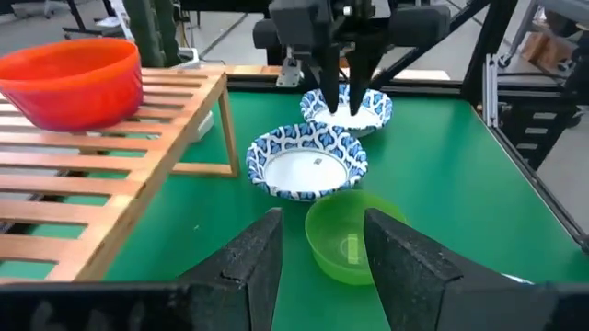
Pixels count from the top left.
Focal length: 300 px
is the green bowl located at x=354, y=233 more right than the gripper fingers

yes

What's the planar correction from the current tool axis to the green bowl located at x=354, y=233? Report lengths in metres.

right by 0.065 m and down by 0.160 m

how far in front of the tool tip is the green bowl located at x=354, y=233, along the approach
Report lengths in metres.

0.245 m

